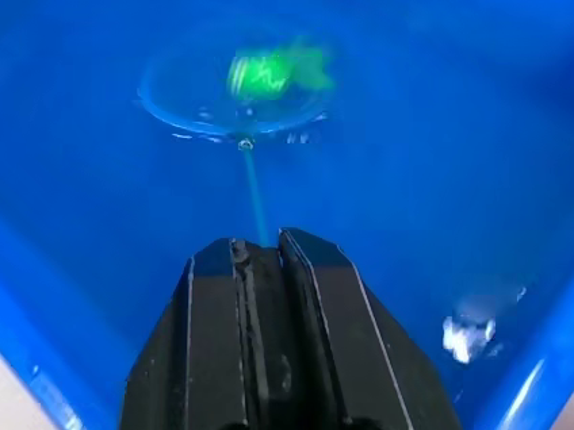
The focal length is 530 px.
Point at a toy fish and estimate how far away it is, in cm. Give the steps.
Pixel: (260, 76)
Edge pixels: (228, 83), (325, 63)
Span in pixels = sqrt((325 - 228)**2 + (83 - 63)**2) = 99 px
True span ~ 3.4 cm
Depth = focal length * true span / span in pixels = 530 * 3.4 / 99 = 18.2 cm
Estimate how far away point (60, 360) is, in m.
0.116
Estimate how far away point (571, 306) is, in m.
0.100
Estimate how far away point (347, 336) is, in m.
0.062
